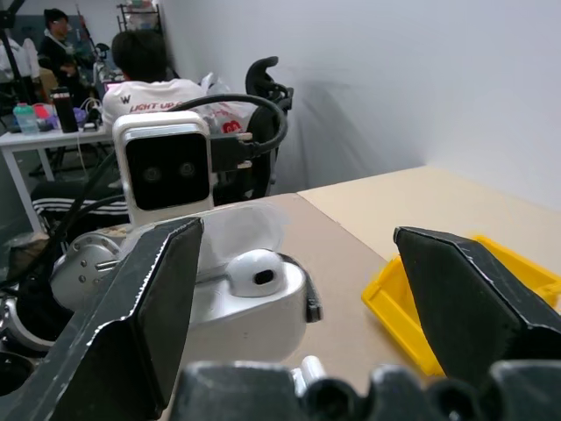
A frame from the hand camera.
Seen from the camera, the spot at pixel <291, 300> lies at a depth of 127 millimetres.
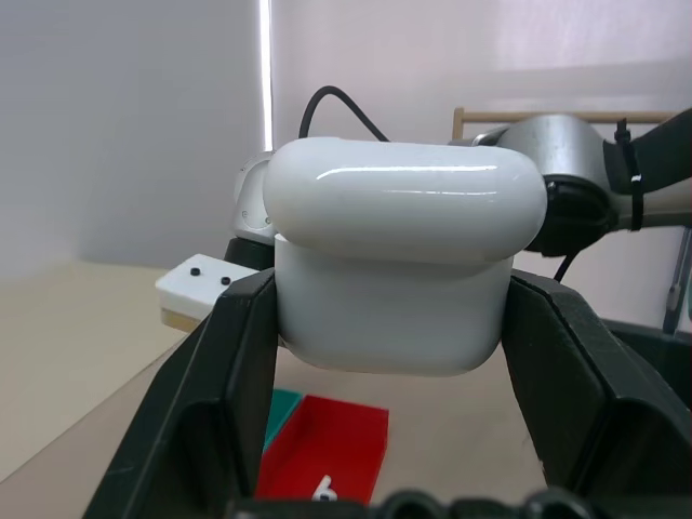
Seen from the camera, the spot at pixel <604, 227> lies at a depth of 260 millimetres.
